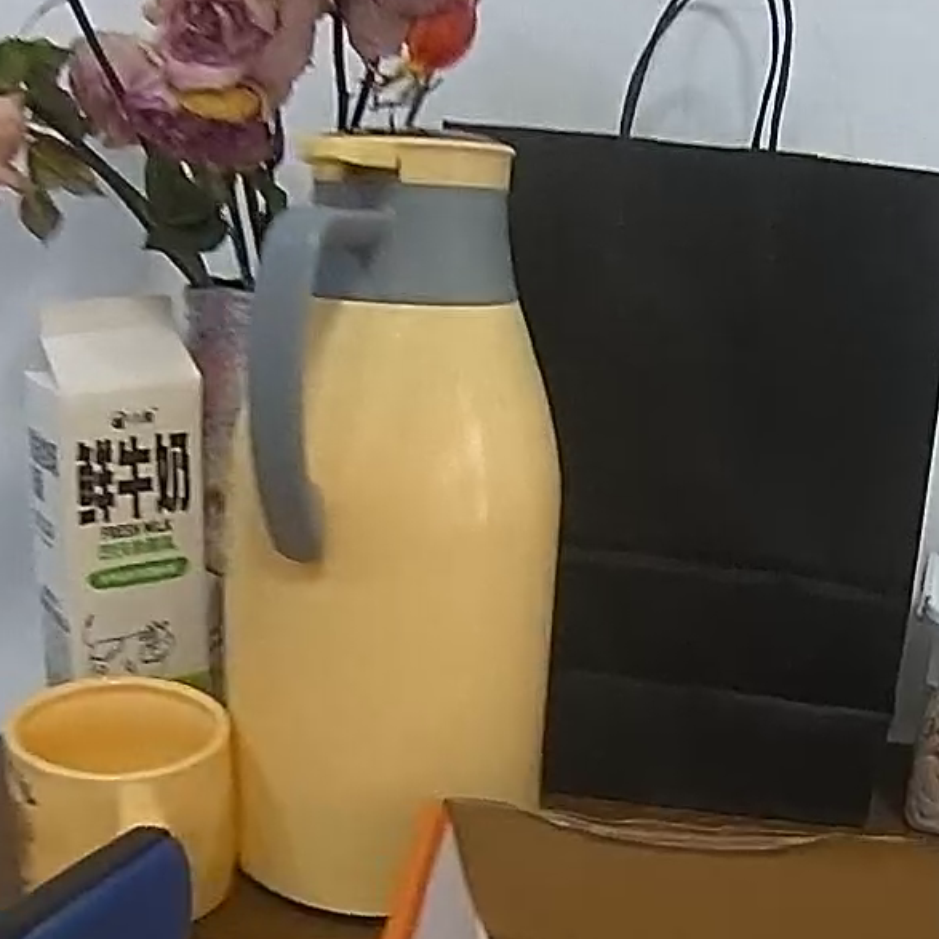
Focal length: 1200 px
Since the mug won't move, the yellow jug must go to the left in the image to meet it.
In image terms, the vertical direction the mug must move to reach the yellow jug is up.
